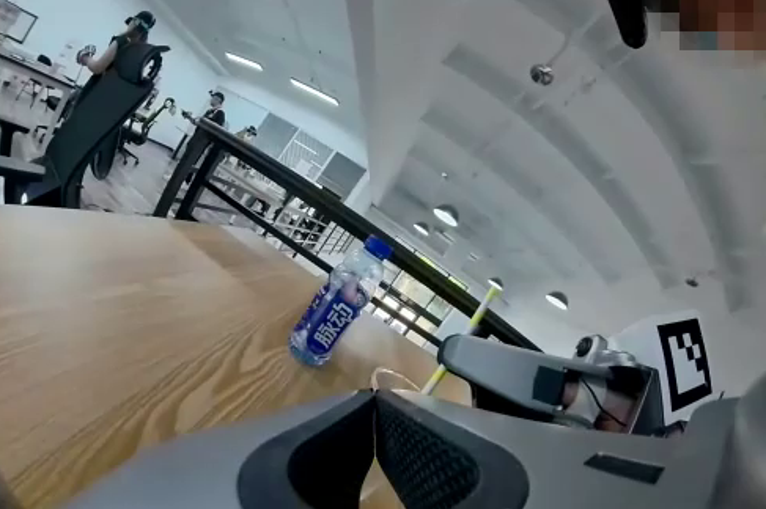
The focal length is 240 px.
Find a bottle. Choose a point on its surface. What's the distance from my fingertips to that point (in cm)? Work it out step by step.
Where the fingertips would meet: pixel (387, 388), depth ≈ 11.0 cm
Bottle: pixel (335, 313), depth ≈ 32.4 cm
Ahead = object depth − fingertip depth = 32.4 − 11.0 = 21.4 cm
Right of the fingertips ≈ -5.7 cm
Down from the fingertips ≈ -0.7 cm
Total distance = √(ahead² + right² + down²) = √(21.4² + (-5.7)² + (-0.7)²) = 22.2 cm
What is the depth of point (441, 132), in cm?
404.2
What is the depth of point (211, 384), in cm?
20.4
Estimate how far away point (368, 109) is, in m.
2.27
